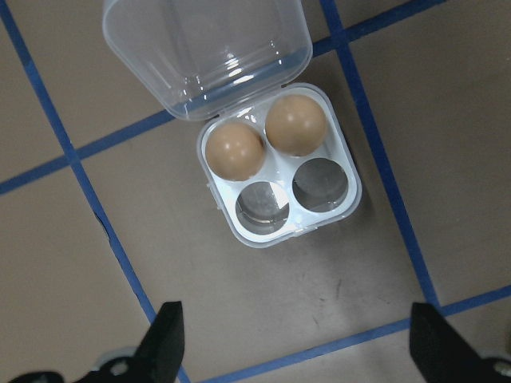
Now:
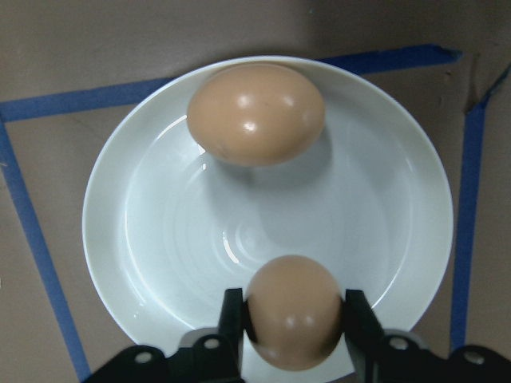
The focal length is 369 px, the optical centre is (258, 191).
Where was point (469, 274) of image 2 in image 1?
out of view
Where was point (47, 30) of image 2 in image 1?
[472, 264]
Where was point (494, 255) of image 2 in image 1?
out of view
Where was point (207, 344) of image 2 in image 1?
on the gripper
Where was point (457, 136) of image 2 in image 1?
out of view
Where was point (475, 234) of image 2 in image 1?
out of view
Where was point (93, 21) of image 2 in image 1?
[500, 254]
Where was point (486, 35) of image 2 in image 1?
out of view
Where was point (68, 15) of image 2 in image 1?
[485, 254]
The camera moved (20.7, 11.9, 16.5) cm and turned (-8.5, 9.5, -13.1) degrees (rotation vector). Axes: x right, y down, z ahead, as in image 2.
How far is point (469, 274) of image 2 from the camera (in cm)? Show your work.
Same point in image 1: out of view, so can't triangulate
Estimated depth ≈ 21.3 cm
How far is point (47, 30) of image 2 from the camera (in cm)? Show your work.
Same point in image 1: (472, 264)
Lens distortion: small
With the camera's turn undone = (472, 264) rotated by (8.5, -9.5, 13.1) degrees = (380, 241)
Disparity in x = 380 - 47 = 333 px
Pixels from centre = 380 - 258 = 122 px
Depth = (focal length · move right - pixels from centre · move ahead) / disparity = (369 · 20.7 - 122 · 16.5) / 333 = (7638.3 - 2013) / 333 = 5625.3 / 333 = 16.9 cm
